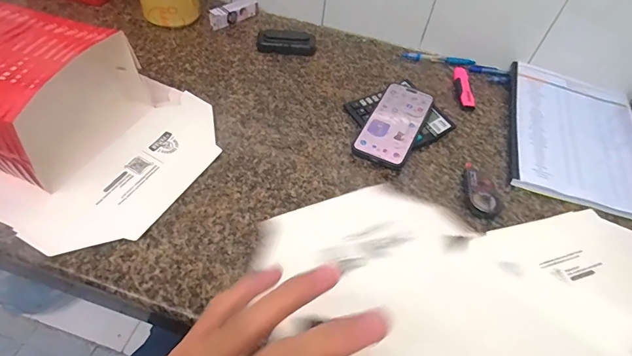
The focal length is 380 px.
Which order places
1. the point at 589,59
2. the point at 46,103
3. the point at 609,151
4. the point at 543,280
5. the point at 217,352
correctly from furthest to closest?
the point at 589,59, the point at 609,151, the point at 543,280, the point at 46,103, the point at 217,352

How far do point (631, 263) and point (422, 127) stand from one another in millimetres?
318

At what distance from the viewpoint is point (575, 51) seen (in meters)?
0.679

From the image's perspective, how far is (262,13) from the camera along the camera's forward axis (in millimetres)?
785

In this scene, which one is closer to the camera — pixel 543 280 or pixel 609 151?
pixel 543 280

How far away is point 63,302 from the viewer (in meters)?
1.132

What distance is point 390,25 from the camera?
2.439ft

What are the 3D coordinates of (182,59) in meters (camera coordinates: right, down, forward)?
(-0.234, -0.208, 0.664)

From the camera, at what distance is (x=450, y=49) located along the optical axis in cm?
73.8

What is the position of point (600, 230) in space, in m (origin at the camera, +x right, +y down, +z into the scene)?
(0.375, 0.069, 0.501)

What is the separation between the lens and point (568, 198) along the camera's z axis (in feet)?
1.751

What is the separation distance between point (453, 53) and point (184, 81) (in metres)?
0.509

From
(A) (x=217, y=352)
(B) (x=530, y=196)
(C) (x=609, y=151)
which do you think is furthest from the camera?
(C) (x=609, y=151)

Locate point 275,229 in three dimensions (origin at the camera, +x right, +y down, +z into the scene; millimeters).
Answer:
(-38, 48, 354)

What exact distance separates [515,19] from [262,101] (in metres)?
0.474

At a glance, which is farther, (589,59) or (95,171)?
(589,59)

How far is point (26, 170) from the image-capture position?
0.427 m

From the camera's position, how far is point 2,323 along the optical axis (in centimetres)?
111.0

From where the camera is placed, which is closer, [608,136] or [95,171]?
[95,171]

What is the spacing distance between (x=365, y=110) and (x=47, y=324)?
1149mm

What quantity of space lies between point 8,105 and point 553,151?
703 millimetres

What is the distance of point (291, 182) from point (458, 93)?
35.7 cm

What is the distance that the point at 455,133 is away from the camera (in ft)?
2.007
